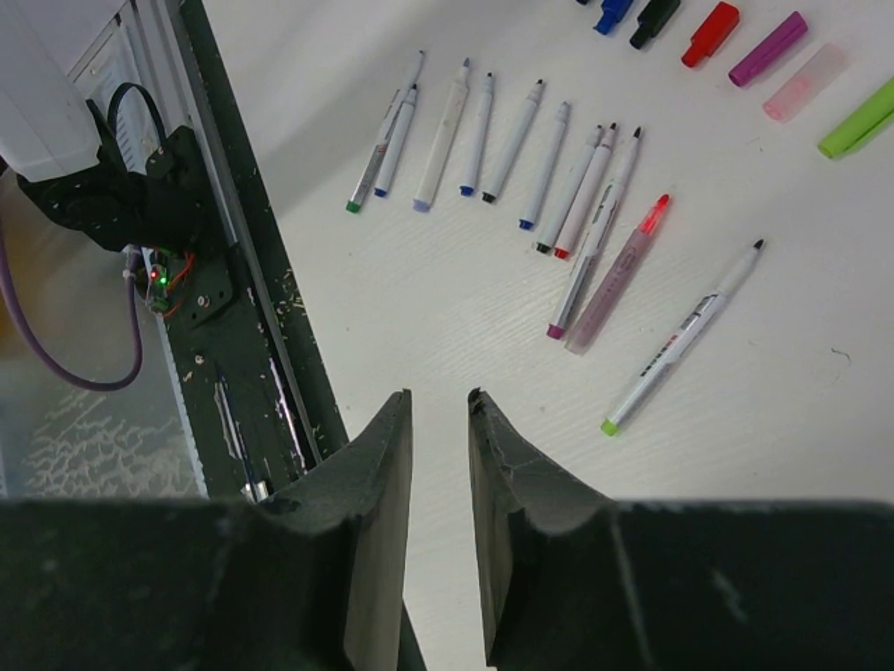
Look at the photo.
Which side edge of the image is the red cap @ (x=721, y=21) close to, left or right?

Right

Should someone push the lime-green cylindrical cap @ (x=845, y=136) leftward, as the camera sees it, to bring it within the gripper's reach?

Yes

